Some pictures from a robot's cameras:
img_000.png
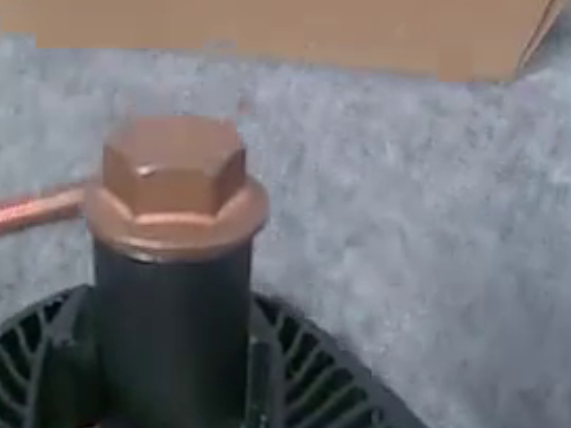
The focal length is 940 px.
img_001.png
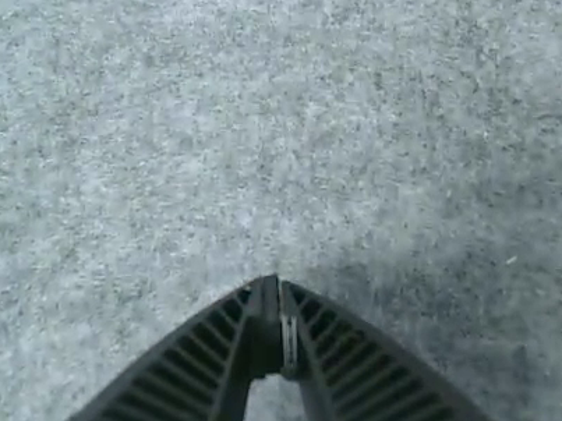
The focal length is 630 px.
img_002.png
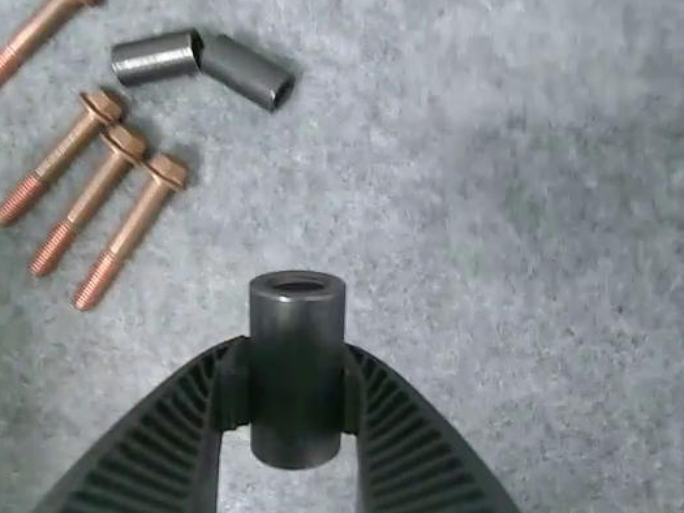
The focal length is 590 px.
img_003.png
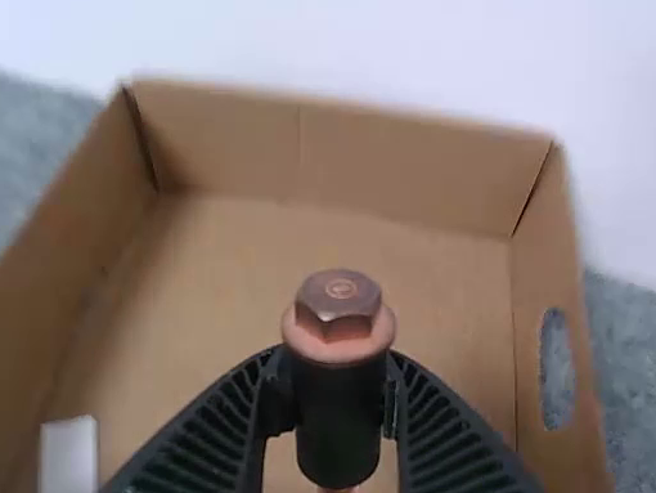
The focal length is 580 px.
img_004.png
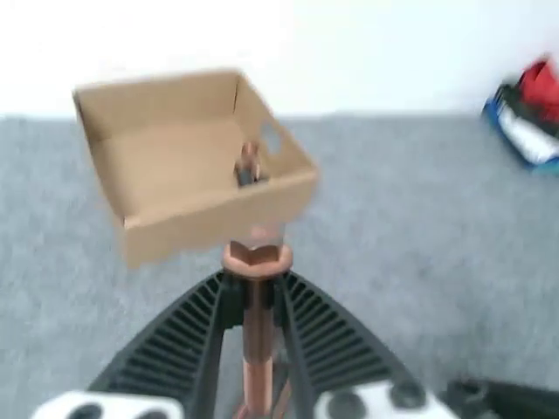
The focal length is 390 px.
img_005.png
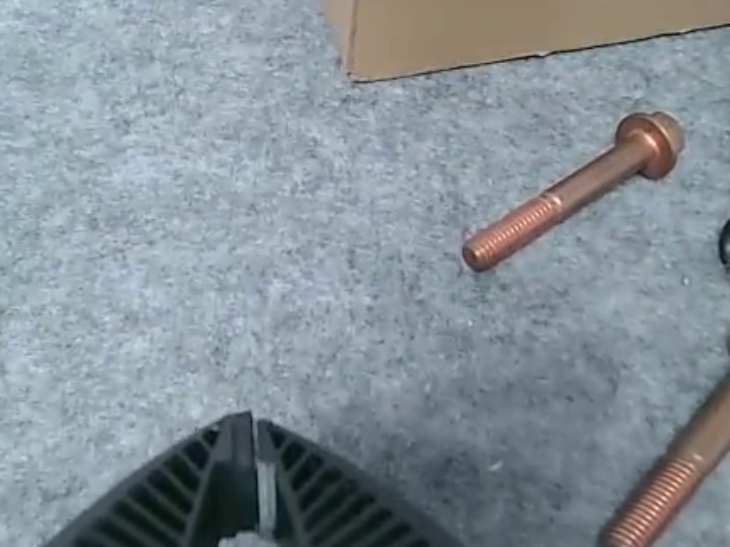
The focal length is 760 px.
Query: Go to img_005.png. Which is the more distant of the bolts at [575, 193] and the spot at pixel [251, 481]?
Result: bolts at [575, 193]
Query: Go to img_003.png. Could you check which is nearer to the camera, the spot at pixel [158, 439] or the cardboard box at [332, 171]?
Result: spot at pixel [158, 439]
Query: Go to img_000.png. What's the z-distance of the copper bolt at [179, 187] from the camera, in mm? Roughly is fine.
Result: 107
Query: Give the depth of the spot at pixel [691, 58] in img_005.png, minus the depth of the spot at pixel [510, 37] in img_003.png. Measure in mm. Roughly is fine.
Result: 44
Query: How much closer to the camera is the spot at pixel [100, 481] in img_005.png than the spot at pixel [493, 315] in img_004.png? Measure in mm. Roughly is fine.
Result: 229
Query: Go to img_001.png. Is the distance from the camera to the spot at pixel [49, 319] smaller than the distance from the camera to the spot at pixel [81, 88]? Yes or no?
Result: Yes
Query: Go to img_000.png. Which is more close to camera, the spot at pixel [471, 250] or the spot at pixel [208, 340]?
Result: spot at pixel [208, 340]
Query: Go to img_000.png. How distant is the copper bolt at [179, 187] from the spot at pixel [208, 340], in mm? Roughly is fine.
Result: 20
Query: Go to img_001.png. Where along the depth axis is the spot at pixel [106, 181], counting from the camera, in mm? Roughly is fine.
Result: 190
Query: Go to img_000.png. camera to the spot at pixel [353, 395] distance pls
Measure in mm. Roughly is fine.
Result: 108
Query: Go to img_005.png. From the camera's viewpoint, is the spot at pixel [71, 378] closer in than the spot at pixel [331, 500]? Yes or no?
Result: No
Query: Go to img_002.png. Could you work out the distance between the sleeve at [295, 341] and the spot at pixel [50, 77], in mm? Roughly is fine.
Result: 205
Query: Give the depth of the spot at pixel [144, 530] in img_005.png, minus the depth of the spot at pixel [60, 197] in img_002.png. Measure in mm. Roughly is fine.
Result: -152
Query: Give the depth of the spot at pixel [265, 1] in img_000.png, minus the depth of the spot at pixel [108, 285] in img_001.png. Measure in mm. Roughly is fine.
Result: 108
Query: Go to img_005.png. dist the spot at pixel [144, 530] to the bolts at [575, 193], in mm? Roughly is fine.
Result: 162
